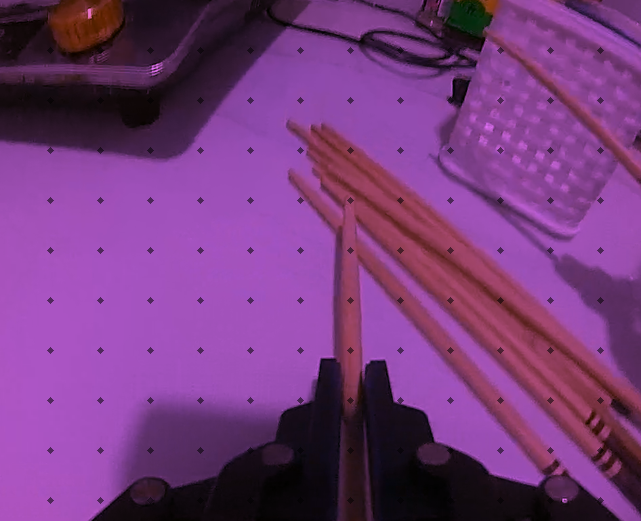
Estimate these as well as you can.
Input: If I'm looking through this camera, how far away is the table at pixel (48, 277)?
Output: That's 15.8 centimetres.
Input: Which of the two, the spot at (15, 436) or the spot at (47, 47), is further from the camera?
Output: The spot at (47, 47).
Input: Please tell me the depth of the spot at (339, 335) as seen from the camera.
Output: That's 16.1 centimetres.
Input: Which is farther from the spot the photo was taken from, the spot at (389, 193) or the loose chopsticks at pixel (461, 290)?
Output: The farther one is the spot at (389, 193).
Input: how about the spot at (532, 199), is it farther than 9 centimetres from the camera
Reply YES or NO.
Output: YES
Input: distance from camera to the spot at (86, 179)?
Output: About 20.2 centimetres.
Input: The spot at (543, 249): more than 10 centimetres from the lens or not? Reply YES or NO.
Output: YES
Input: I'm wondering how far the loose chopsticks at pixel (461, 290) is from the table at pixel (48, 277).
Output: Somewhere around 18.6 centimetres.
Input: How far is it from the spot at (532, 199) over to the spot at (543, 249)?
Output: They're about 3.0 centimetres apart.
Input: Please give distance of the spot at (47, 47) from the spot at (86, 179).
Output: About 8.1 centimetres.
